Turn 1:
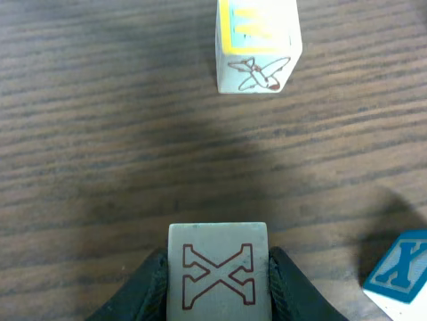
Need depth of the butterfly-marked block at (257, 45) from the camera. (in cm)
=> 10.5
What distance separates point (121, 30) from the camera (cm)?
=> 13.8
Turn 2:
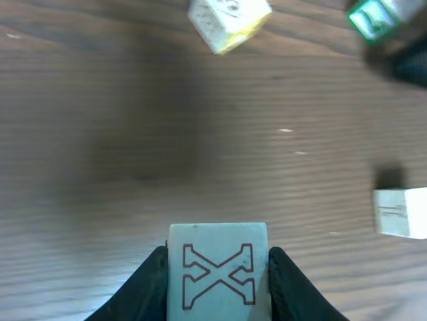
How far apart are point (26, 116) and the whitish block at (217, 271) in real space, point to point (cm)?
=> 13.4
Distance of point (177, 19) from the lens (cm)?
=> 18.0
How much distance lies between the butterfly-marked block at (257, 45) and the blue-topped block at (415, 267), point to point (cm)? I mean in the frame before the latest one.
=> 9.4
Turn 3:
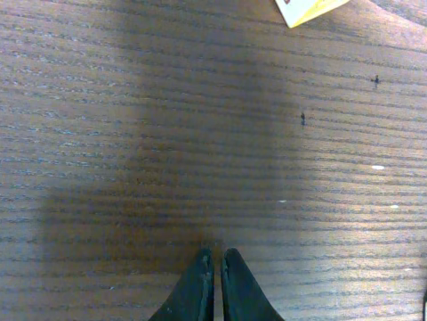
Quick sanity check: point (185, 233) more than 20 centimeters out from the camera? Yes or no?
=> no
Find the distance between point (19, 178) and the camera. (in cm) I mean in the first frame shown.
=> 11.8
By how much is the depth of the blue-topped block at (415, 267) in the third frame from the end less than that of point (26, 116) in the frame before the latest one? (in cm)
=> 5.9
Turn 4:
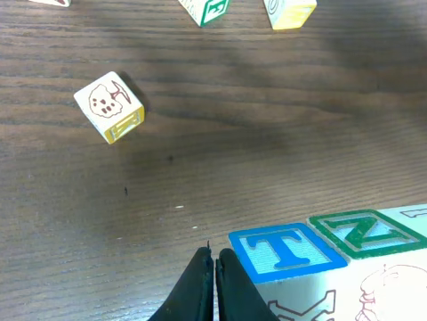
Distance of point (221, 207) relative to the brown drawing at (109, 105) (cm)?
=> 10.2
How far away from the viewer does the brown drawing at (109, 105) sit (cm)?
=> 17.9
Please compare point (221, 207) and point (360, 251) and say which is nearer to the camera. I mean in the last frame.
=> point (360, 251)
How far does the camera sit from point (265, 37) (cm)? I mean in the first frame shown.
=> 10.5
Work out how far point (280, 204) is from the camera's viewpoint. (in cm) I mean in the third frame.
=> 10.5
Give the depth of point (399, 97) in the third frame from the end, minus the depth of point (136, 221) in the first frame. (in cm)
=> 10.3
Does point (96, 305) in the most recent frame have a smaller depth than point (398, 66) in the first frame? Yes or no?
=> no
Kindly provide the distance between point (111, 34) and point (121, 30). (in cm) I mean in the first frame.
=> 0.5
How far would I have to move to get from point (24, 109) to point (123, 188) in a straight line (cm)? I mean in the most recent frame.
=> 8.6
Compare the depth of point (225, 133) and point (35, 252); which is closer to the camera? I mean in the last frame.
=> point (35, 252)
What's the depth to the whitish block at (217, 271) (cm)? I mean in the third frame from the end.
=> 8.3
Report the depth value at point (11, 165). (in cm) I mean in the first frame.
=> 12.0
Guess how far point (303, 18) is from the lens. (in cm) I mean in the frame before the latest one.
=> 10.3
